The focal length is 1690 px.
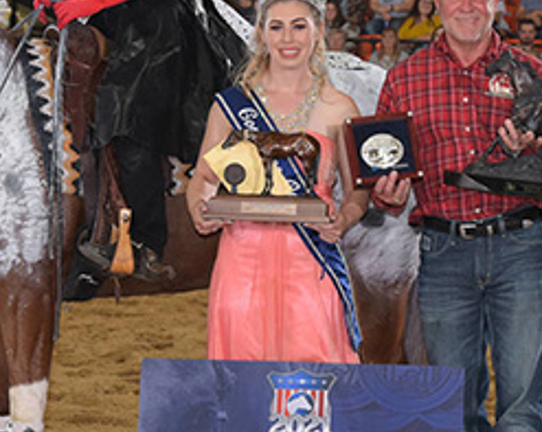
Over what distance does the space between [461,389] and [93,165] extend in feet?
4.88

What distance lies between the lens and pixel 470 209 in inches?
202

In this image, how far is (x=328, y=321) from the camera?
5.15m

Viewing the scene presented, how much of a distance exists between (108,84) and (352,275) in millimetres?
1106

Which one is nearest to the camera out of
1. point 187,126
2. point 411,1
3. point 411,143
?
point 411,143

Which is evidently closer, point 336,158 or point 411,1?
point 336,158

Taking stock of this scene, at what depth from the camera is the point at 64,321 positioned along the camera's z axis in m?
10.1

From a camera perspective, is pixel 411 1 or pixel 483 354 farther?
pixel 411 1

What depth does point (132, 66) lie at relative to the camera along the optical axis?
18.4 ft

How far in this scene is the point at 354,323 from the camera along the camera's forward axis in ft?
17.3

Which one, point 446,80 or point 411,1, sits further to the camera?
point 411,1

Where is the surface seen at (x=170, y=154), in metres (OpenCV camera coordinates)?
(-0.34, -0.21, 5.73)

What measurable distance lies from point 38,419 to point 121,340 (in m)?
3.95

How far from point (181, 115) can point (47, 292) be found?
753mm

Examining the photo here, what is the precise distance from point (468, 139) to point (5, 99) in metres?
1.58

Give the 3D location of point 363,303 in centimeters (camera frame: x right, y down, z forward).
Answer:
(32, 31, 597)

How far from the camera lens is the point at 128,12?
18.7 feet

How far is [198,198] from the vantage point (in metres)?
5.02

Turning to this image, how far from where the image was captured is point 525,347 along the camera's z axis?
5.17 m

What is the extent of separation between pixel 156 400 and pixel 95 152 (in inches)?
40.3

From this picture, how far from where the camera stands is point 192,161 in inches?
230

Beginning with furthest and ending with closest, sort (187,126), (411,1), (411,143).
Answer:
1. (411,1)
2. (187,126)
3. (411,143)

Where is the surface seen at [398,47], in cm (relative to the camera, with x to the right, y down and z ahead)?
(115, -153, 1534)
